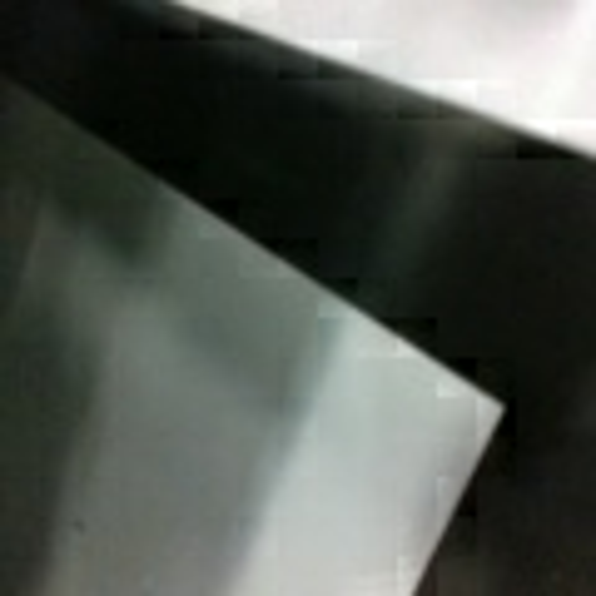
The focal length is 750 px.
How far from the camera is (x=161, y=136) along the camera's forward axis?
0.359 ft

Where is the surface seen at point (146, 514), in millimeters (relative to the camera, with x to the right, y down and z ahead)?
(-39, 42, 167)

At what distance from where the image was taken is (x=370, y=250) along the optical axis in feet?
0.266

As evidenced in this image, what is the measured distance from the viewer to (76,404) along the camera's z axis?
0.182 meters

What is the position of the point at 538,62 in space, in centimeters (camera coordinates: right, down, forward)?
(3.3, -4.0, 11.8)

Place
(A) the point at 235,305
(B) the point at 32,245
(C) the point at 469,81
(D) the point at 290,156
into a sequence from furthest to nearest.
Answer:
(B) the point at 32,245, (A) the point at 235,305, (C) the point at 469,81, (D) the point at 290,156

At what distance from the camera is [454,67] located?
12.5 centimetres

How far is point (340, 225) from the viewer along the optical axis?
3.32 inches

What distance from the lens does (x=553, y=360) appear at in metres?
0.066

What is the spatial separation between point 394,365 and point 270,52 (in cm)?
5.8

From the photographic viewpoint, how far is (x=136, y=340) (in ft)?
0.557

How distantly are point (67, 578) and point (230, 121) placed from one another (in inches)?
5.17

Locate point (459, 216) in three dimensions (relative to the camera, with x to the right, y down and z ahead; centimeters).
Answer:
(1.3, -1.0, 7.3)

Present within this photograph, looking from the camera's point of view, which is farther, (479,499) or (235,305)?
(235,305)

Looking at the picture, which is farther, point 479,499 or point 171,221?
point 171,221

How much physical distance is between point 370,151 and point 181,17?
0.044m

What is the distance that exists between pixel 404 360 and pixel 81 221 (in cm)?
9.3

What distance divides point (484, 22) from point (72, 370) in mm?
122

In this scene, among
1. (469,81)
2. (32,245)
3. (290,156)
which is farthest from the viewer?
(32,245)

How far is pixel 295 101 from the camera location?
91 mm

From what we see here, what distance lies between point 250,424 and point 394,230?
3.14 inches

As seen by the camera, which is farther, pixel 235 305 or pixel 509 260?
pixel 235 305

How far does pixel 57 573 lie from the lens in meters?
0.185
